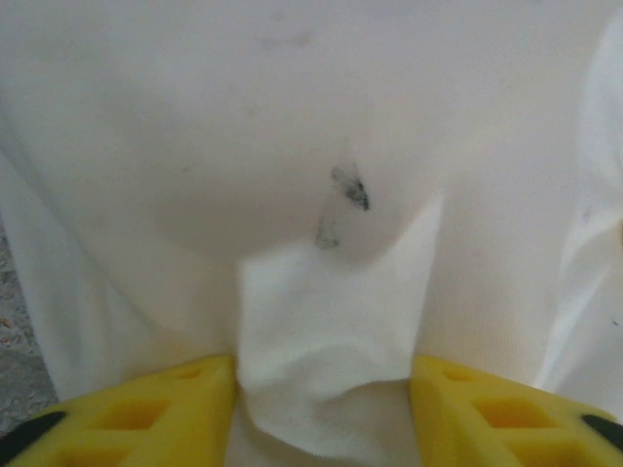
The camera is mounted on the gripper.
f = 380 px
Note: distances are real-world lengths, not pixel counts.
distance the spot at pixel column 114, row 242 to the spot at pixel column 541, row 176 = 117 millimeters
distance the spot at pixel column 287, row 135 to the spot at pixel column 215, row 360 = 56 millimeters
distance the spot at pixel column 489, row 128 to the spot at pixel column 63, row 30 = 112 millimeters
